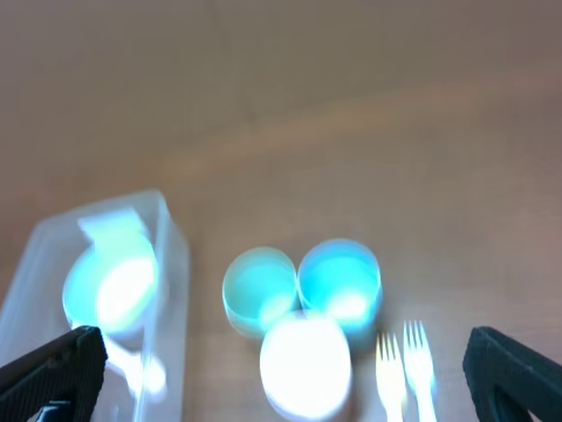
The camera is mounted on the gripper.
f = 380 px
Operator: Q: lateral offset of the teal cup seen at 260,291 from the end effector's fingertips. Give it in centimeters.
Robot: It comes to 2.2cm to the left.
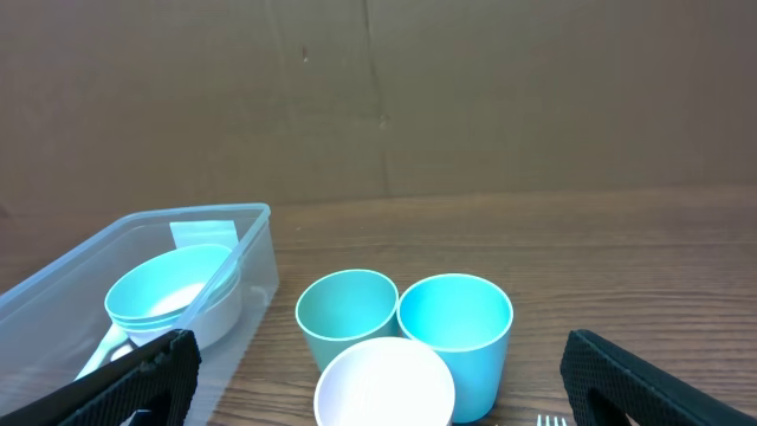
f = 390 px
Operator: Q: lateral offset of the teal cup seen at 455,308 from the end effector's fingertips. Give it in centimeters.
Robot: It comes to 6.1cm to the right.
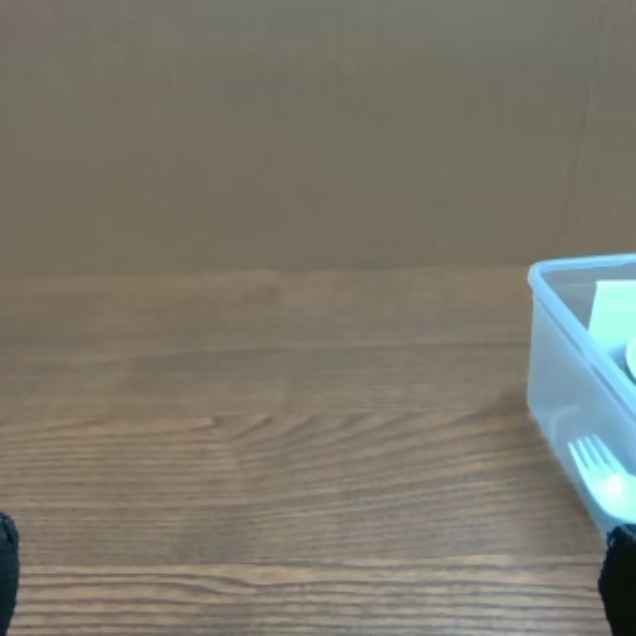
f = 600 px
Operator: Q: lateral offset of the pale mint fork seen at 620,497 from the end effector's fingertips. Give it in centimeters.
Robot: It comes to 14.9cm to the right.
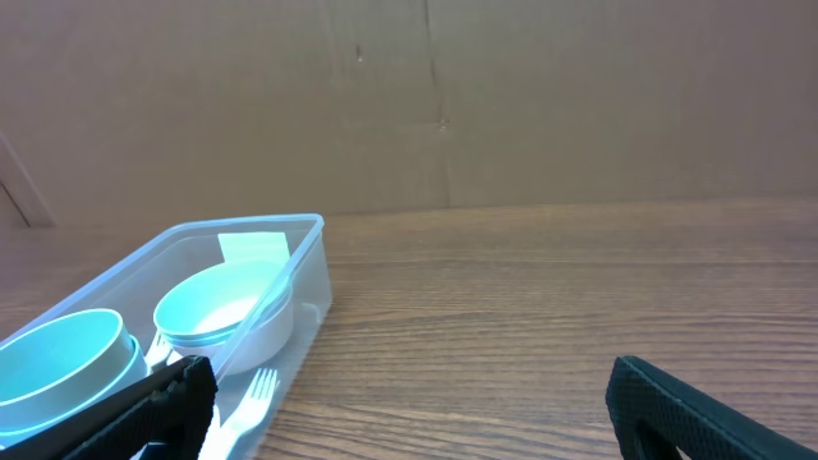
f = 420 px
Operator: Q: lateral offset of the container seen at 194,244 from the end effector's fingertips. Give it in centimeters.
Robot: It comes to 23.5cm to the left.
